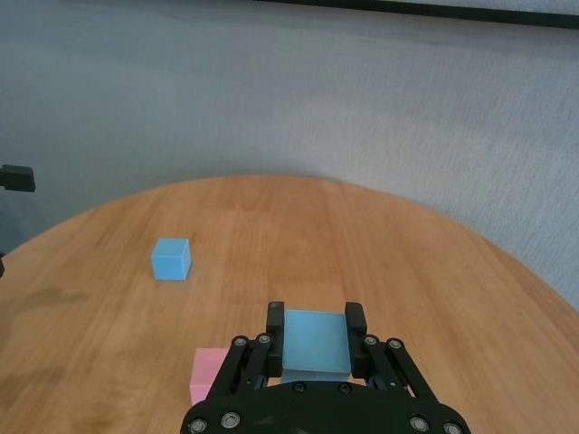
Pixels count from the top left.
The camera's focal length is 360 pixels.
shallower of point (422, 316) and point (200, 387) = Point (200, 387)
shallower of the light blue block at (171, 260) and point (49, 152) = The light blue block at (171, 260)
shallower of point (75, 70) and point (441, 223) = Point (441, 223)
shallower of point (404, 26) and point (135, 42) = Point (404, 26)
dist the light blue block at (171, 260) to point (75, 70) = 60 cm
